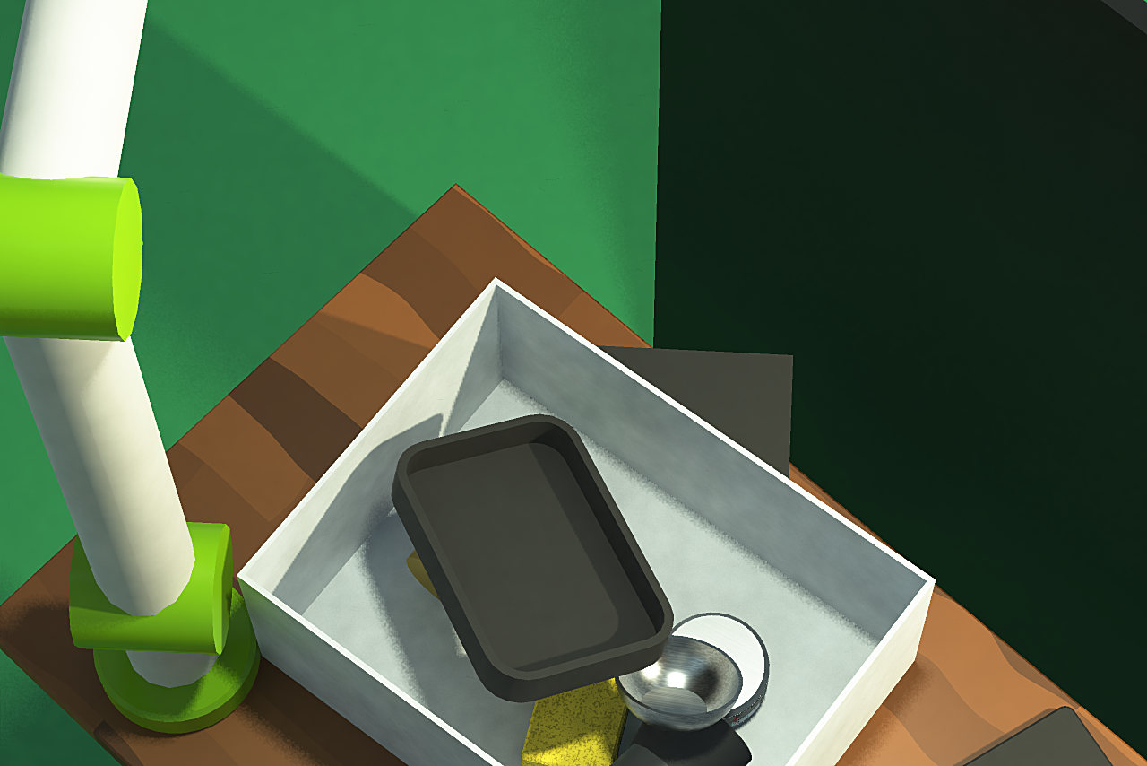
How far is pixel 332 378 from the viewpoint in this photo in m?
2.438

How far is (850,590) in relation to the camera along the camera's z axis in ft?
7.520

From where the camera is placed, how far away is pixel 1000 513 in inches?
113.55

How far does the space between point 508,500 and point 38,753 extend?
1149 millimetres

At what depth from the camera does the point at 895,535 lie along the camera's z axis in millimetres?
3127

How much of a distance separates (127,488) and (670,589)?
531 mm

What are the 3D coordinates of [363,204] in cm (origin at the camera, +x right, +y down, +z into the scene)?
(-24.2, -20.5, 351.8)

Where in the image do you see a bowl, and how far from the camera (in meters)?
(683, 686), 2.235 meters

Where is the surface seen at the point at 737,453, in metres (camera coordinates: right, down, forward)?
(0.119, 0.051, 2.227)

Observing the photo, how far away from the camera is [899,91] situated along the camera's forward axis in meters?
2.424

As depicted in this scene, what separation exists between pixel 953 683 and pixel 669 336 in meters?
0.937

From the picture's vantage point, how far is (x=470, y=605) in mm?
2170

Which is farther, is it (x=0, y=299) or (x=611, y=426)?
(x=611, y=426)

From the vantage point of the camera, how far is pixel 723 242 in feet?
9.547

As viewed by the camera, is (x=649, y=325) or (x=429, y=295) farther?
(x=649, y=325)

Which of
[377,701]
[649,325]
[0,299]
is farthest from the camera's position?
[649,325]

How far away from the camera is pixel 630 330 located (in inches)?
96.55

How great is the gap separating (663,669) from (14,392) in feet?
4.556
